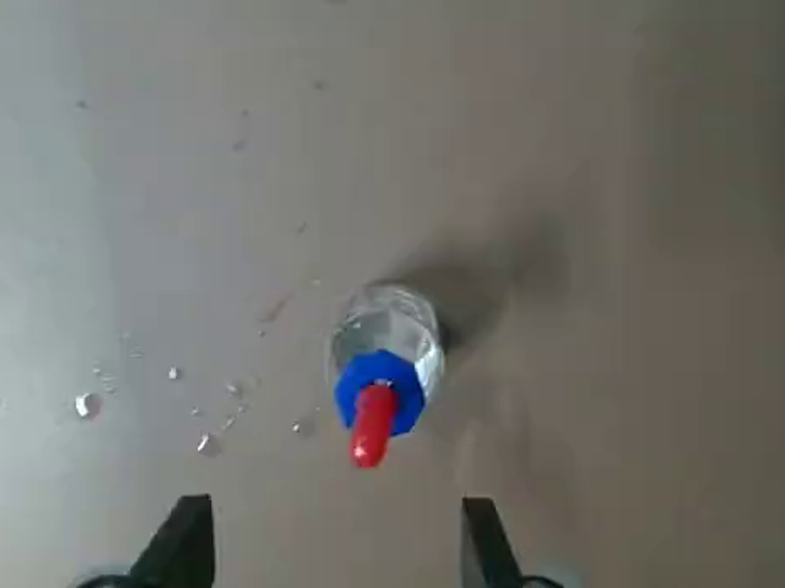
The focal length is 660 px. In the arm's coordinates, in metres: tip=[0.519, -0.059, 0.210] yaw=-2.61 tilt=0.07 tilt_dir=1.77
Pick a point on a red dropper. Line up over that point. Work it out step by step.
Red dropper: at (376, 408)
Spot straight below the gripper: (361, 385)
Error right in the image ~ 0.006 m
Error up in the image ~ -0.005 m
Image right, in the arm's axes = (cos(yaw), sin(yaw)) = (cos(-2.61), sin(-2.61)) = (-0.862, -0.507)
Image up, in the arm's axes = (-sin(yaw), cos(yaw)) = (0.507, -0.862)
Move = error right * image right + error up * image up = 0.006 * (-0.862, -0.507) + (-0.005) * (0.507, -0.862) = (-0.008, 0.001) m
New position = tip + move = (0.519, -0.059) + (-0.008, 0.001) = (0.511, -0.058) m
Distance to move = sqrt((-0.008)**2 + 0.001**2) = 0.008 m
Lined up before moving (within 0.02 m)? 0.008 < 0.02, so yes
